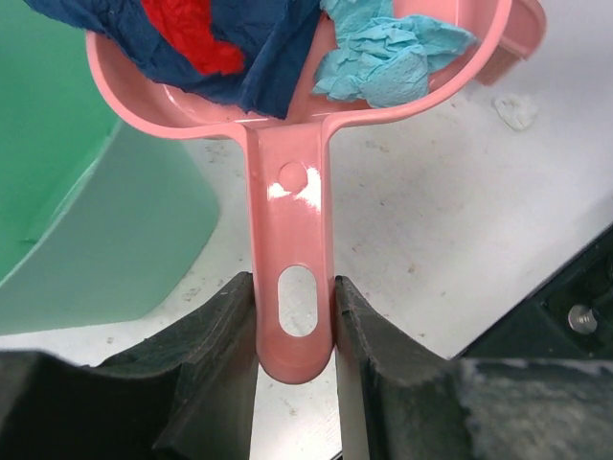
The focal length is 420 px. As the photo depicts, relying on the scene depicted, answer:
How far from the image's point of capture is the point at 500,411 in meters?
0.030

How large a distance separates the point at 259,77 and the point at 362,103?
0.132ft

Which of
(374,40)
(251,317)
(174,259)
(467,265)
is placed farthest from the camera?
(467,265)

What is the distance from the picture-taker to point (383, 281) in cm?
45.3

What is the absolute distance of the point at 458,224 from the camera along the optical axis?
1.519 ft

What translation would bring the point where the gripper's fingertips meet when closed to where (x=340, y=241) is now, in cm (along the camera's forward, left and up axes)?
(31.6, -4.2, 0.6)

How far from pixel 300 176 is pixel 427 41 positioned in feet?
0.203

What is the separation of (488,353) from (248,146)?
1.313 ft

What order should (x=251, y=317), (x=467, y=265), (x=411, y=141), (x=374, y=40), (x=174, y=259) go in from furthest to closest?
(x=411, y=141), (x=467, y=265), (x=174, y=259), (x=374, y=40), (x=251, y=317)

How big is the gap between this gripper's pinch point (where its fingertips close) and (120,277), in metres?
0.208

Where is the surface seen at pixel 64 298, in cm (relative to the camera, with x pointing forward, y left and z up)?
(26.2, 15.4, -4.4)

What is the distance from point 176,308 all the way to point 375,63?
1.266ft

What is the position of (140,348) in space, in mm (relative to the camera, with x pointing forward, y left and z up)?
(80, 32, -23)

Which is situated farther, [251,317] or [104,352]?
[104,352]

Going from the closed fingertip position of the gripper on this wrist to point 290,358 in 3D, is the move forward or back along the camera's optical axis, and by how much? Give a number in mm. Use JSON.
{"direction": "back", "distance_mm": 21}

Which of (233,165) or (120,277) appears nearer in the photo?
(120,277)

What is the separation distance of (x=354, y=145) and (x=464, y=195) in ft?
0.453

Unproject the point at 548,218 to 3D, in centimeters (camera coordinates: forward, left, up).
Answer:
(46.0, -27.2, 1.3)

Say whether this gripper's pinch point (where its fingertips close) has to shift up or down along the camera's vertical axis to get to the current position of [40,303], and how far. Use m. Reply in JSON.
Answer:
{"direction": "down", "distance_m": 0.024}

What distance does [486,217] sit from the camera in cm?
46.4

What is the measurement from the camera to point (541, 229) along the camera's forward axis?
458 millimetres

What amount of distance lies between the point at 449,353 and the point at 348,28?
37.9 centimetres

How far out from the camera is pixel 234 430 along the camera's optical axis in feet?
0.312

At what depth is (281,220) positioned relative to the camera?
133 millimetres

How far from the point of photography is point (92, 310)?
31.4cm

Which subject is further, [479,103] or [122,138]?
[479,103]

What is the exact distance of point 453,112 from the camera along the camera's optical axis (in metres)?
0.493
